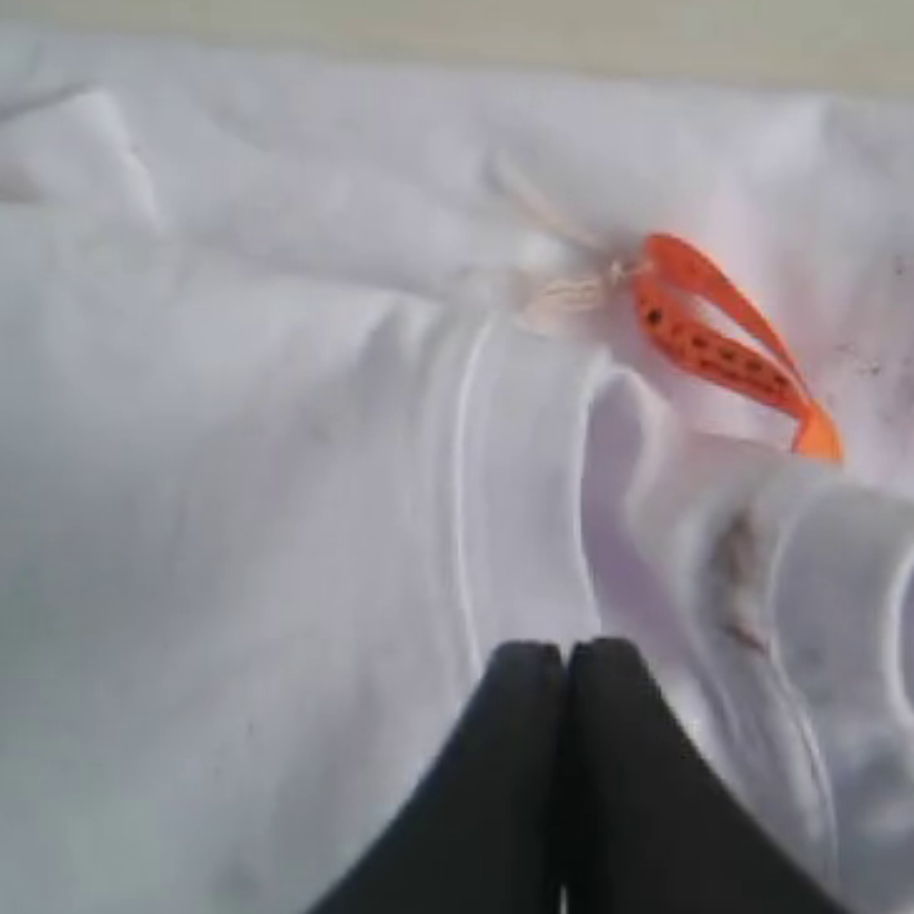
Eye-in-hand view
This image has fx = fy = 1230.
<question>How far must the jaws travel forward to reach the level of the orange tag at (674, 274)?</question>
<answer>about 9.9 cm</answer>
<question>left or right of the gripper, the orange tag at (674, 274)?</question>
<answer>right</answer>
